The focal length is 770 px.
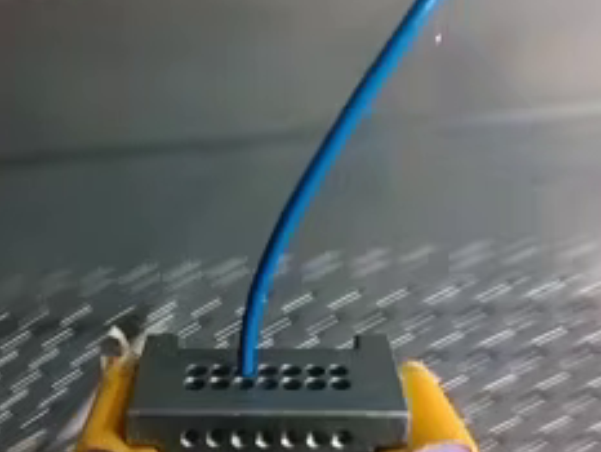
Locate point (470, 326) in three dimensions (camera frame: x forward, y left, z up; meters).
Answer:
(0.323, -0.070, -0.042)

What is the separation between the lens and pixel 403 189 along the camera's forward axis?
1.022 ft

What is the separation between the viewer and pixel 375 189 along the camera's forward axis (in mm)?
313

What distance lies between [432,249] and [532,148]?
5.4 centimetres

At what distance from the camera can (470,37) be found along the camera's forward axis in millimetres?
296

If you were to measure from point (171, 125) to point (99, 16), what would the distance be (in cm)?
4.9

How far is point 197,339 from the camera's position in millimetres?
335

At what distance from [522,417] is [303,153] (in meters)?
0.145

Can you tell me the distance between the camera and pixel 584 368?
12.70 inches

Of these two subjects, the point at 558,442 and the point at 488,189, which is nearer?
the point at 488,189

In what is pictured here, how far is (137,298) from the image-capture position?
1.093ft

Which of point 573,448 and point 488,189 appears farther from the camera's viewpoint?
point 573,448

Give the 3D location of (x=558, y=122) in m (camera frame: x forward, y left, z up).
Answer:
(0.300, -0.096, 0.038)

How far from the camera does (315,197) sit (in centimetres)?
31.6

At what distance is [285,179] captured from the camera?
12.40 inches

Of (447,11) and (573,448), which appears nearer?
(447,11)

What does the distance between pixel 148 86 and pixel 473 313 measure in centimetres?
16.0

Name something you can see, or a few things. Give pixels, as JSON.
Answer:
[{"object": "grey connector", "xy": [269, 391]}]
